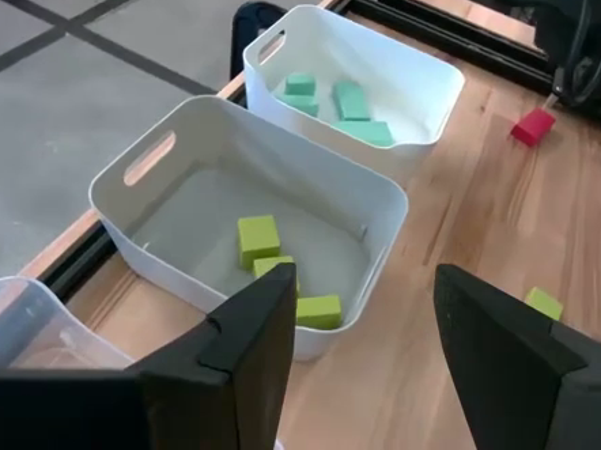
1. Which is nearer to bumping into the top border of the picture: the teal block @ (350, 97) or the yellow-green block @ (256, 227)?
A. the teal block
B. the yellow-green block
A. the teal block
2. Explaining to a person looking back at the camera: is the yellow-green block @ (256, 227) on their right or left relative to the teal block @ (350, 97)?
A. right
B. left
A. right
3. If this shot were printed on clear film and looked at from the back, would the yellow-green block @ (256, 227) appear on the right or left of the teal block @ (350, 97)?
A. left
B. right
B. right
